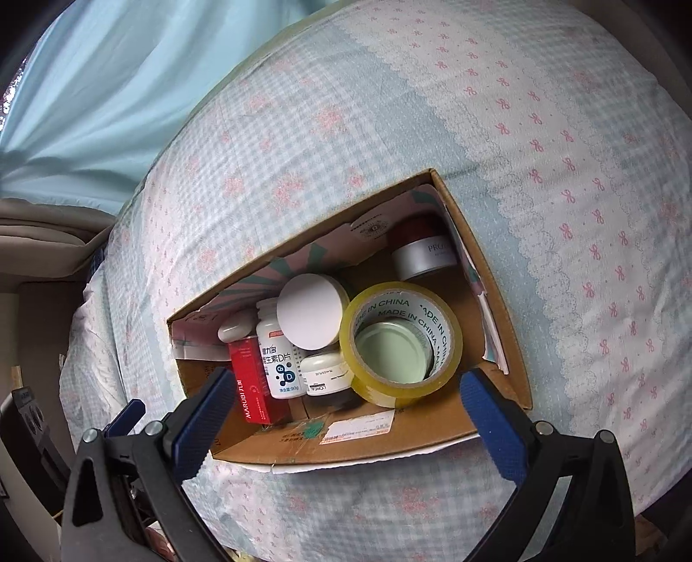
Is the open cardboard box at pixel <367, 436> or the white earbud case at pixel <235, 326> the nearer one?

the open cardboard box

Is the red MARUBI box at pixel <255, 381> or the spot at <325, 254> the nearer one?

the spot at <325, 254>

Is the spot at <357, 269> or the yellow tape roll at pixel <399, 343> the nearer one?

the yellow tape roll at pixel <399, 343>

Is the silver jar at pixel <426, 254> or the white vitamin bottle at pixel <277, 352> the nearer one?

the silver jar

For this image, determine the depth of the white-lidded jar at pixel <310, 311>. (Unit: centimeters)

22.8cm

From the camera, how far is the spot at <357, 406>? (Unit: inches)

9.7in

